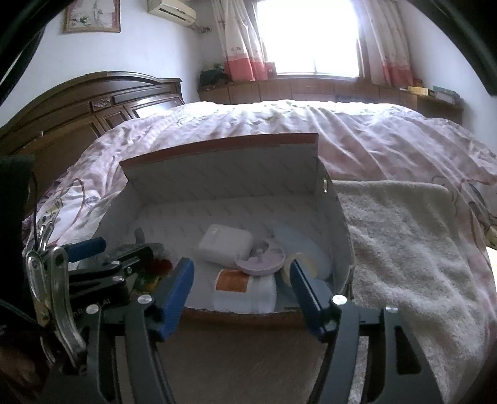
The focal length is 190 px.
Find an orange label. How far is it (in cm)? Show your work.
Location: (232, 279)
Opposite edges: (217, 278), (248, 282)
Span in pixels = sqrt((248 - 217)^2 + (282 - 278)^2) = 31 px
Real span: about 2.3 cm
Depth = focal length * real span / span in pixels = 190 * 2.3 / 31 = 14.1 cm
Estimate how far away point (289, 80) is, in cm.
176.7
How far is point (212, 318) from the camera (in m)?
0.129
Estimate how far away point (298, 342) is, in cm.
12.4
